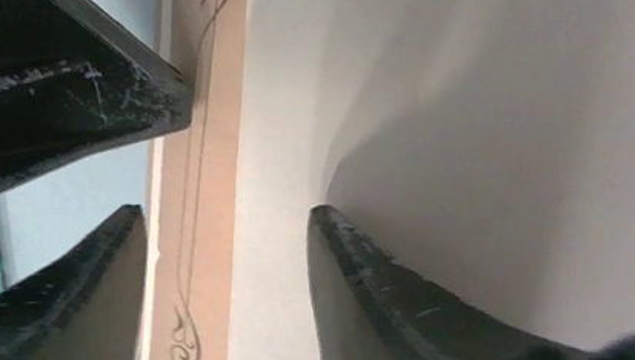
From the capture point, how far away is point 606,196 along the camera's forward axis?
135mm

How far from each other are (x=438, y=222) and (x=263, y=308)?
0.199 ft

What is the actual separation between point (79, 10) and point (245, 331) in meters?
0.105

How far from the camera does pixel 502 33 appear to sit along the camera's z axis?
131mm

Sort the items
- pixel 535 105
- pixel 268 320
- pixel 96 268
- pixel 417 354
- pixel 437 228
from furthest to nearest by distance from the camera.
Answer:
pixel 268 320 → pixel 437 228 → pixel 535 105 → pixel 96 268 → pixel 417 354

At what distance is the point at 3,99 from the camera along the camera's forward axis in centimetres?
12.7

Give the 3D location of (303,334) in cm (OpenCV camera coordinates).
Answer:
(-0.5, 4.2, 18.5)

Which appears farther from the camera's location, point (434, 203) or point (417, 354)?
point (434, 203)

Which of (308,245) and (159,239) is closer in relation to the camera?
(308,245)

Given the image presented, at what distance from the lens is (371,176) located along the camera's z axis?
0.510 ft

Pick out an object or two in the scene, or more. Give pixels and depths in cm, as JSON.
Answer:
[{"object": "letter", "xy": [554, 79], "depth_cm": 13.0}]

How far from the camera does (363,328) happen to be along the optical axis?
95mm

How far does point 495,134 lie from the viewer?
0.456ft

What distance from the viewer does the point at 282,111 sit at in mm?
159

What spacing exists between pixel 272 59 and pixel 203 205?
0.163 ft

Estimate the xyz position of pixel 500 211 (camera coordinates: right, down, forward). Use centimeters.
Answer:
(3.8, 0.6, 14.6)

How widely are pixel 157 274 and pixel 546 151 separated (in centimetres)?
12.0

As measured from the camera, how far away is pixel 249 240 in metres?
0.179
